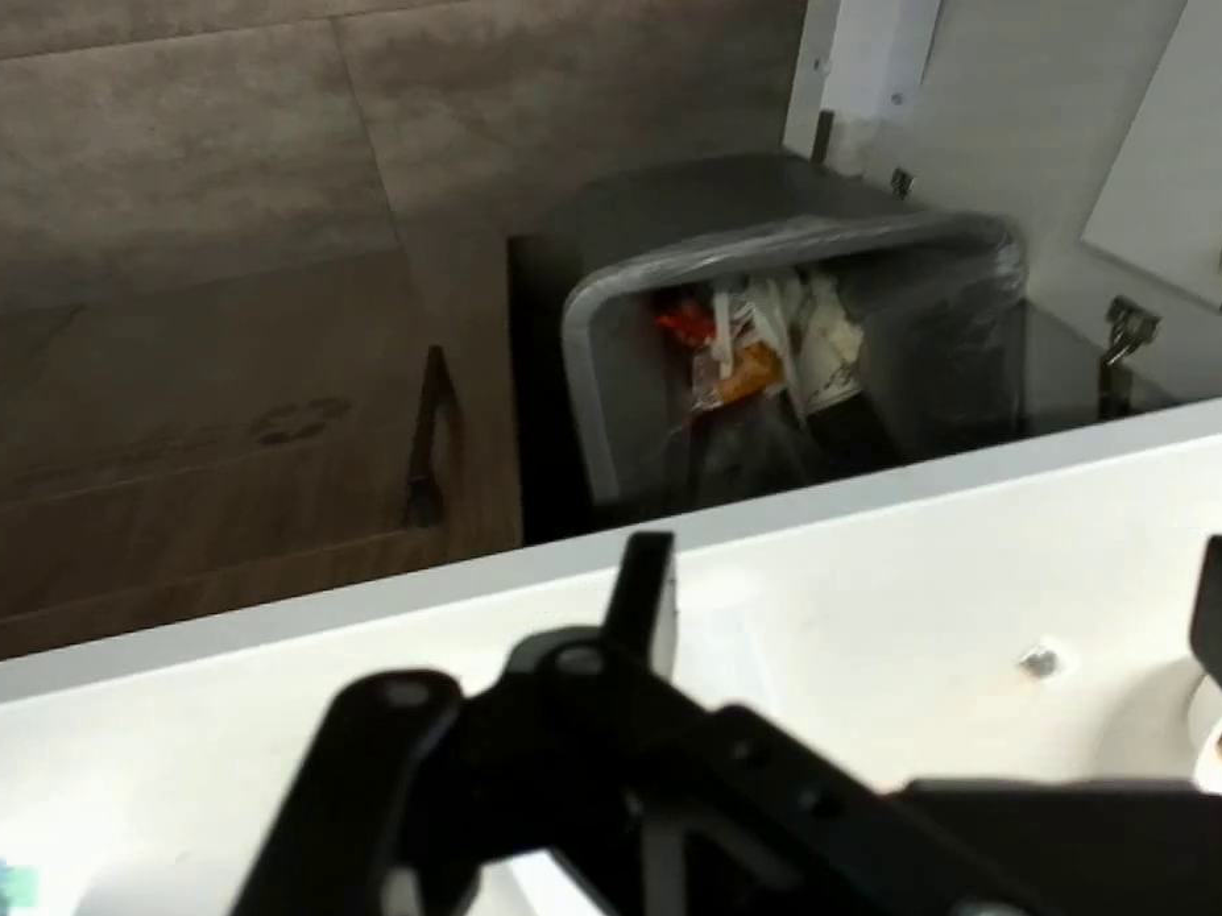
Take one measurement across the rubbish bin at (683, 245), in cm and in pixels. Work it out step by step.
True size ≈ 39.5 cm
Edge pixels: (562, 361), (1022, 265)
Size in the image = √((1022 − 562)² + (361 − 265)²) = 470 px
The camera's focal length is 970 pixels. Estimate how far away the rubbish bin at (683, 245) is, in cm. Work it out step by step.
Distance from the camera = focal length × true size / size in the image = 970 × 39.5 / 470 = 81.5 cm
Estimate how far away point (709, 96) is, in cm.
121.6
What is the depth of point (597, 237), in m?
0.911
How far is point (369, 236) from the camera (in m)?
1.213
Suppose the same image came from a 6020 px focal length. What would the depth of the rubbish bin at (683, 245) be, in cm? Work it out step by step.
Distance from the camera = focal length × true size / size in the image = 6020 × 39.5 / 470 = 505.9 cm
